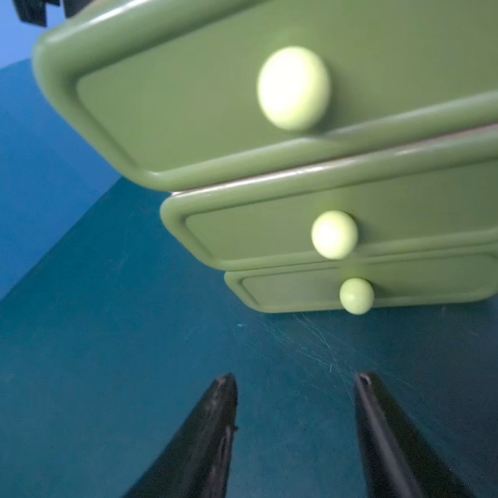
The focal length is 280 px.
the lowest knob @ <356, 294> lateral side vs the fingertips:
right
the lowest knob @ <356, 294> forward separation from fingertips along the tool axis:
8.9 centimeters
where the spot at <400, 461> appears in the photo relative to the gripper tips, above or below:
below
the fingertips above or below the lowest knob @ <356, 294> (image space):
below
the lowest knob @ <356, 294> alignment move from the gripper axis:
right by 4.6 centimeters / down by 2.3 centimeters
